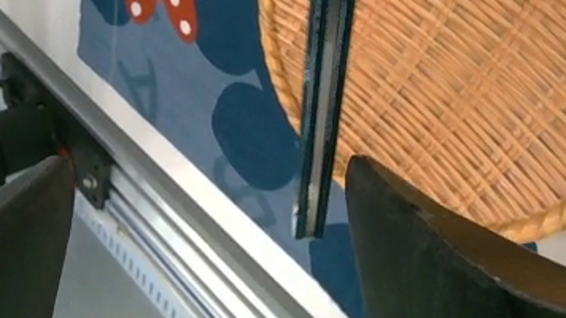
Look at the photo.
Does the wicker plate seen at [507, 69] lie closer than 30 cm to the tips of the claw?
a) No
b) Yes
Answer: b
